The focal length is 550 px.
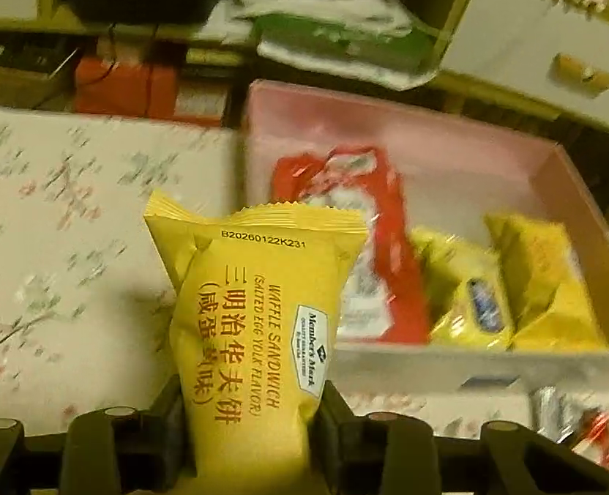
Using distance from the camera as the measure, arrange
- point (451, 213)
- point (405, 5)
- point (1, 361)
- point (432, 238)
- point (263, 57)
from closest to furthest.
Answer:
point (1, 361)
point (432, 238)
point (451, 213)
point (263, 57)
point (405, 5)

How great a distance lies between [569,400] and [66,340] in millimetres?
272

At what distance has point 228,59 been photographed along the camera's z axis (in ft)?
2.294

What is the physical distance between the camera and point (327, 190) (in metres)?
0.322

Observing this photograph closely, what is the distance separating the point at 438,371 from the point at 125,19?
0.598m

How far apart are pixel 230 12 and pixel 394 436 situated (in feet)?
2.256

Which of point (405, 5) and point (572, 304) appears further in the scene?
point (405, 5)

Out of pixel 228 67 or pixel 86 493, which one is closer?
pixel 86 493

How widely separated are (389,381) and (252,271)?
143mm

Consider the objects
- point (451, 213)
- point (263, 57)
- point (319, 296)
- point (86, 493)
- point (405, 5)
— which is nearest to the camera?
point (86, 493)

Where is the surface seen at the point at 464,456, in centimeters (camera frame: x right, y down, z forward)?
(3.0, 3.8, 9.3)

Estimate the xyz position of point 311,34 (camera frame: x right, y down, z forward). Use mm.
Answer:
(13, -268, 652)

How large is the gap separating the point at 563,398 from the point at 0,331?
301mm

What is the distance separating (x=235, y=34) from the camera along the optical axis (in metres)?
0.668

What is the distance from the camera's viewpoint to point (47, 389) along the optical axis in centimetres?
22.0

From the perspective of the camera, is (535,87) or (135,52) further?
(535,87)

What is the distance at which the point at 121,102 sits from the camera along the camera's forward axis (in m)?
0.748

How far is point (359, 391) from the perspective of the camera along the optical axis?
0.878 feet

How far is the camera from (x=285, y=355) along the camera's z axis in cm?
13.2

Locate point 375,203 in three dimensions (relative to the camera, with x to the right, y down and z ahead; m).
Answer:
(0.042, -0.025, 0.316)

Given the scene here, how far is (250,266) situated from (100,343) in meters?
0.134

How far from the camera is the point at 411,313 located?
0.909 feet

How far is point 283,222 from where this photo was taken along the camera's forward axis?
161 mm
